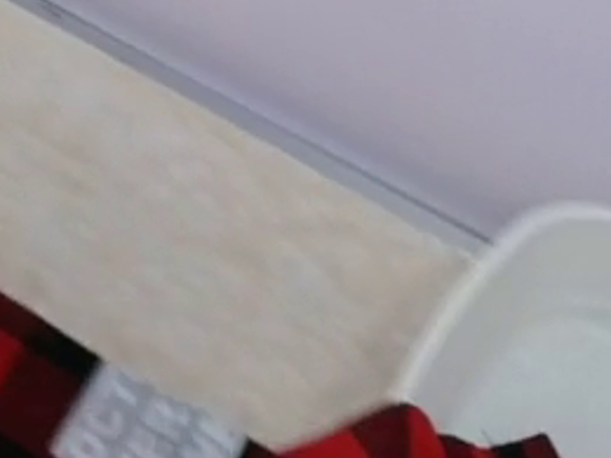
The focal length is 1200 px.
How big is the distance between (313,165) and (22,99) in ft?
0.691

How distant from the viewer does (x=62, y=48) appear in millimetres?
870

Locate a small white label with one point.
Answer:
(149,447)

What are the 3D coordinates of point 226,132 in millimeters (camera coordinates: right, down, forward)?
(-55, -67, 828)

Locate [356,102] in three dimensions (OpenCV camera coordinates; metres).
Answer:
(0.034, -0.085, 0.803)

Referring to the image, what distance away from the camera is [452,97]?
0.753 metres

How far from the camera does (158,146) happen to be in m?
0.809

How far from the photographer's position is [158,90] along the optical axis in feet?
2.790

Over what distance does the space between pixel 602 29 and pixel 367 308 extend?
0.218 meters

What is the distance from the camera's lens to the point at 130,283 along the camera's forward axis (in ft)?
2.376

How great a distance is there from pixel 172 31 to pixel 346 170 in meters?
0.169

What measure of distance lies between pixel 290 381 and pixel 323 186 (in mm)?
164

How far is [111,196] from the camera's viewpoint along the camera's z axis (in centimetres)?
77.3

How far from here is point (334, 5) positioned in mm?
766

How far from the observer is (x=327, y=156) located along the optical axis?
83.0 cm
